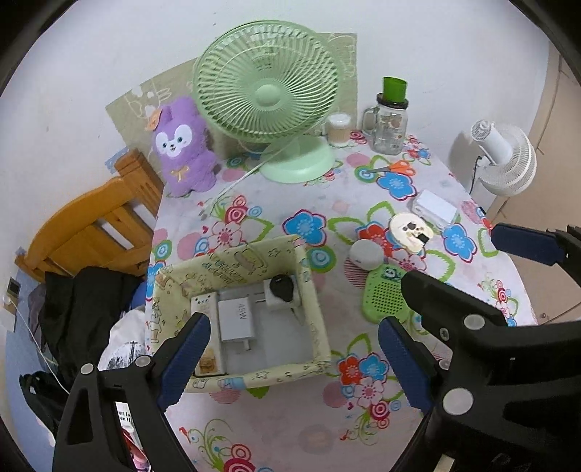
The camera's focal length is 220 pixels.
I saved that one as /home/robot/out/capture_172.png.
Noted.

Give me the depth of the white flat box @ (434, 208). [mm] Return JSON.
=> {"estimate_mm": 329}
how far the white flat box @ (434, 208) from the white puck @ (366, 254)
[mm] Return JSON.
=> {"estimate_mm": 160}
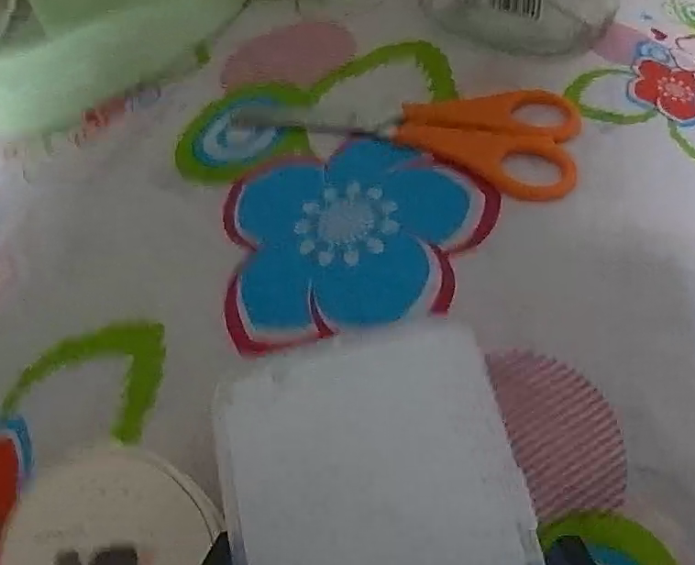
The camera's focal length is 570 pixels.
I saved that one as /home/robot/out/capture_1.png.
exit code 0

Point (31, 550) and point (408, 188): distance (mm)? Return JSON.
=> {"estimate_mm": 153}
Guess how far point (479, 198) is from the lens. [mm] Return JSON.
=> {"estimate_mm": 170}
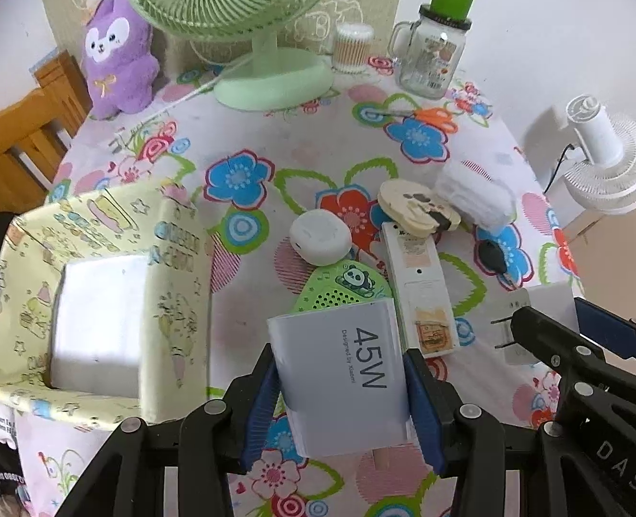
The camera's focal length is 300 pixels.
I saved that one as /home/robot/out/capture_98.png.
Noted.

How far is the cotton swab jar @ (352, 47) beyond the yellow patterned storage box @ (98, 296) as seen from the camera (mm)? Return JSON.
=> {"estimate_mm": 127}
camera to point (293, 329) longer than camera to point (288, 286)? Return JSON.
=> {"estimate": false}
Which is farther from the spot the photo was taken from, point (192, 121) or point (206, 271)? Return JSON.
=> {"estimate": "point (192, 121)"}
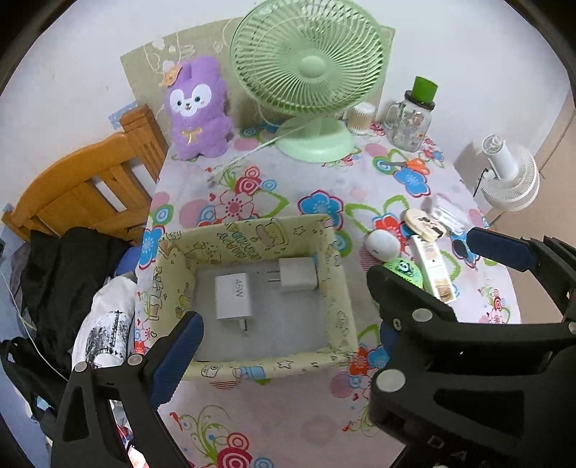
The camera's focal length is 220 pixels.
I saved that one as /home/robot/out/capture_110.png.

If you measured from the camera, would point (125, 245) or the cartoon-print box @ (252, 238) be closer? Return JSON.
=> {"estimate": "cartoon-print box @ (252, 238)"}
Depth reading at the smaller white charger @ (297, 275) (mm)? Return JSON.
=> {"estimate_mm": 270}
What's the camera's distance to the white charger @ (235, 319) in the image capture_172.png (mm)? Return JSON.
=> {"estimate_mm": 280}
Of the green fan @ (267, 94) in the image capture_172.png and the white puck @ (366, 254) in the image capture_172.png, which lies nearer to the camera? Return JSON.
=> {"estimate": "green fan"}
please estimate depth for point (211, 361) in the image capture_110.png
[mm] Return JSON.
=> {"estimate_mm": 245}
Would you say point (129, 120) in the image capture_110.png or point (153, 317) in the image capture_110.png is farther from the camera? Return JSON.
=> {"estimate": "point (129, 120) in the image capture_110.png"}
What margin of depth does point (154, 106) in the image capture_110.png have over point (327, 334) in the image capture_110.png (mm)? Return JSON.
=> {"estimate_mm": 118}
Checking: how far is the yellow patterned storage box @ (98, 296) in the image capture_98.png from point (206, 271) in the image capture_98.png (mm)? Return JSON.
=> {"estimate_mm": 126}
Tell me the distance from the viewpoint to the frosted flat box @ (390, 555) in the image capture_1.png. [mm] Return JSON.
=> {"estimate_mm": 91}
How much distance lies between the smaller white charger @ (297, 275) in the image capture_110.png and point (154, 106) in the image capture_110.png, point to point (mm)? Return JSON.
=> {"estimate_mm": 499}
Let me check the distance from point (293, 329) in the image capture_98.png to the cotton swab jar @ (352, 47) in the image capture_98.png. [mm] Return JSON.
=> {"estimate_mm": 425}
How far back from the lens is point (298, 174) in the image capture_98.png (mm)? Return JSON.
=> {"estimate_mm": 295}
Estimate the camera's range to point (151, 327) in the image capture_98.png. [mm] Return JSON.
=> {"estimate_mm": 133}
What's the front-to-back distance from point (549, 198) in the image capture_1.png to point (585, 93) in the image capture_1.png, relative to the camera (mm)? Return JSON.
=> {"estimate_mm": 27}
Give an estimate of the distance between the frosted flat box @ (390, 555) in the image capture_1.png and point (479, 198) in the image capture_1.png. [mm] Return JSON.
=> {"estimate_mm": 113}
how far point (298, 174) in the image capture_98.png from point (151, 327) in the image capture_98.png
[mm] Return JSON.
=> {"estimate_mm": 212}
